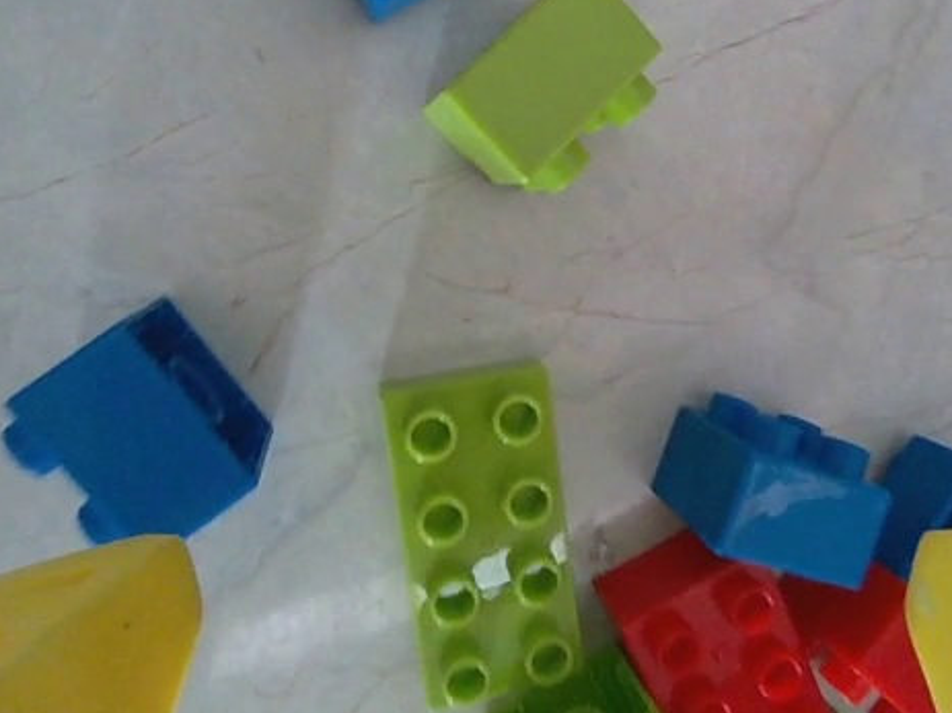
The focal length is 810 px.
### Would the lime green brick at (471, 438) make it through a 7 centimeters-wide passage? (yes/no)
yes

### How long is the lime green brick at (471, 438), as best you can tell? In cm, please.
6

### Which one is more in the foreground, the blue brick at (138, 414) or the lime green brick at (471, 438)?
blue brick

